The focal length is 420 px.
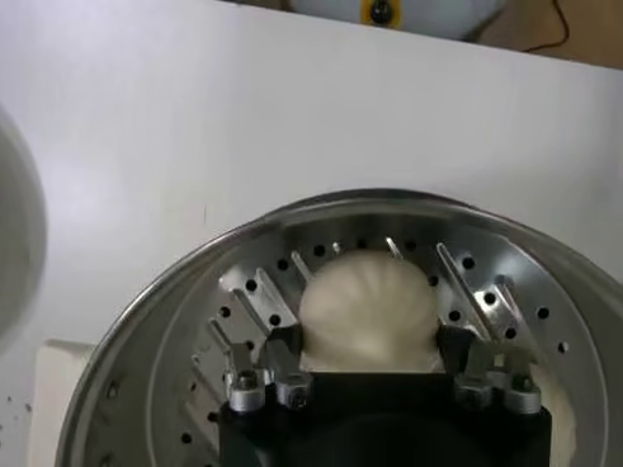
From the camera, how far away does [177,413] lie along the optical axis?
10.46 inches

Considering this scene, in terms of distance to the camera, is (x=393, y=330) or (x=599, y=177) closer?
(x=393, y=330)

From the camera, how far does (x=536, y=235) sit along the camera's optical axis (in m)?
0.159

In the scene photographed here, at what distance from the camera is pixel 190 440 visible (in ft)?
0.887

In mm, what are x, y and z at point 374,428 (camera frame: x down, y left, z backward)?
(62, -20, -132)

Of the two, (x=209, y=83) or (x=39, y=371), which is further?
(x=209, y=83)

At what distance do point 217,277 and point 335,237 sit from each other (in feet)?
0.237

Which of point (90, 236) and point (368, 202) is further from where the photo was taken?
point (90, 236)

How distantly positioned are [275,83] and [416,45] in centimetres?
13.1

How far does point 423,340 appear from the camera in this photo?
216 millimetres

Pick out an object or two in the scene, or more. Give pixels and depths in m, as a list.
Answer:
- tray (196, 292): 0.247 m

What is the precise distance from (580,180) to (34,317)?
0.540m

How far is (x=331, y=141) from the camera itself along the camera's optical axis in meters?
0.386

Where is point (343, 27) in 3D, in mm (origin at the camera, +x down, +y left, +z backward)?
(-184, -29, -375)

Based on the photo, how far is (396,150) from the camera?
381mm

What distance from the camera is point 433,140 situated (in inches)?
14.80

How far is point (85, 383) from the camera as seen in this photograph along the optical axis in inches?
7.56

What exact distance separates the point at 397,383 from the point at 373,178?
0.825 ft
